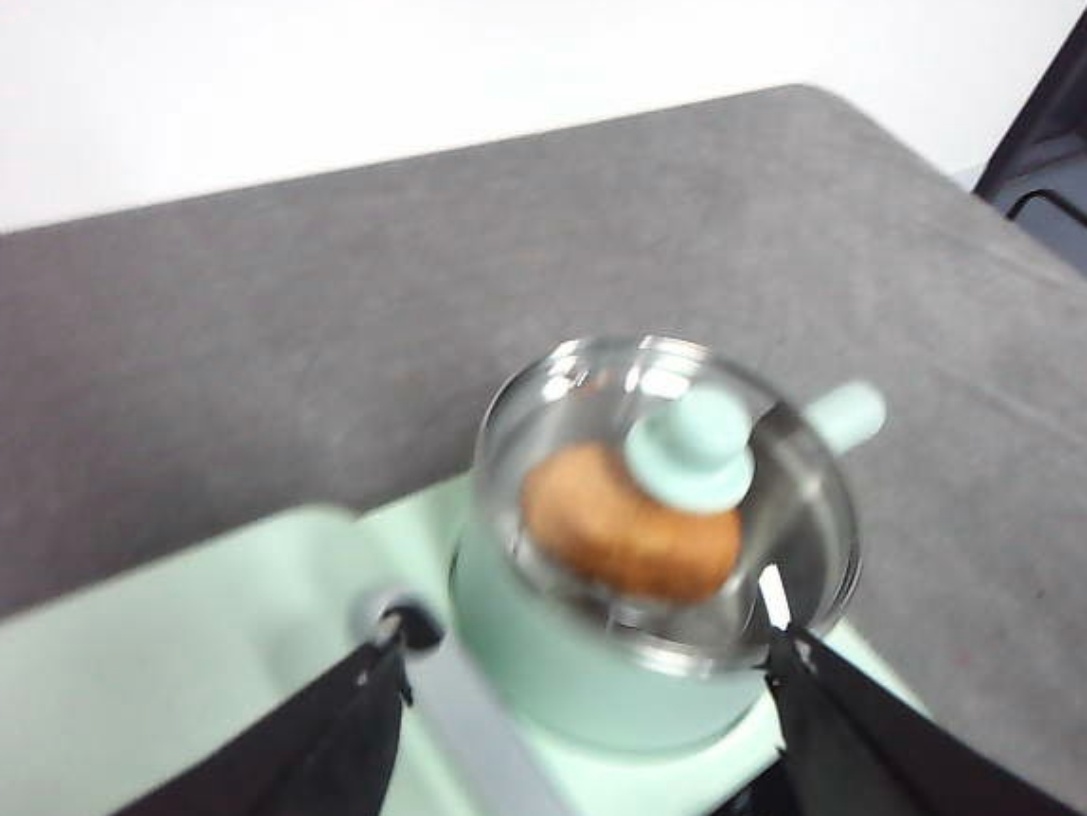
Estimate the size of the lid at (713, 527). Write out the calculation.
Actual size ≈ 15.4 cm
Endpoints: (497, 395), (841, 606)
Size in the image = √((841 - 497)² + (606 - 395)²) = 404 px
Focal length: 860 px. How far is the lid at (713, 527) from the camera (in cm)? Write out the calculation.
Depth = focal length × actual size / size in the image = 860 × 15.4 / 404 = 32.8 cm
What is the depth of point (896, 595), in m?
0.52
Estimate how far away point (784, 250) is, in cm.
72.6
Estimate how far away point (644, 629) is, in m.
0.30
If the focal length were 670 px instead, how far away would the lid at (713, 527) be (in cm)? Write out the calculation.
Depth = focal length × actual size / size in the image = 670 × 15.4 / 404 = 25.5 cm
